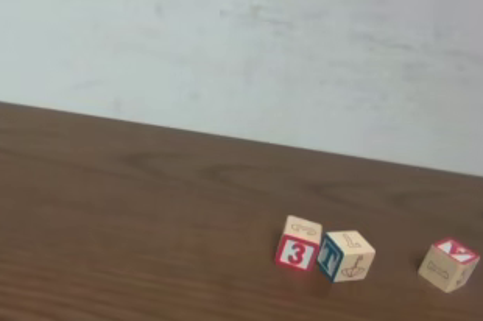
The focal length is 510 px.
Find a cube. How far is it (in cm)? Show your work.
Position in the image: (348, 251)
Edge pixels: (318, 256), (374, 256)
Apparent span = 374 - 318 = 56 px
Physical span ≈ 4.2 cm
Depth = focal length × physical span / apparent span = 510 × 4.2 / 56 = 38.2 cm
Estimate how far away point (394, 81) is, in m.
0.572
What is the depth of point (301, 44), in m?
0.553
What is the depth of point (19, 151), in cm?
50.4
